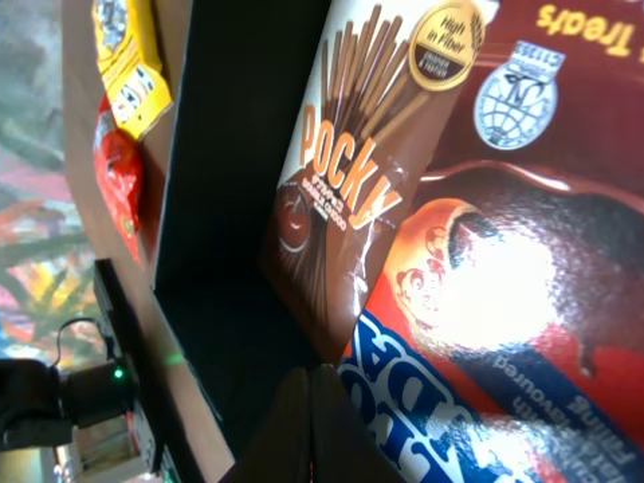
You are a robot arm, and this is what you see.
The approach-axis offset between the TCP and the yellow packet at 126,46 is 35.3 cm.
Looking down the gripper's axis, the fingertips are behind the red packet at 114,149 by 36.9 cm.
Compared with the fingertips, the yellow packet at 126,46 sits off to the side by 16.4 cm to the left.
To face the yellow packet at 126,46 head-on, the arm should shift in its camera frame up.
The red packet at 114,149 is positioned to the gripper's left.
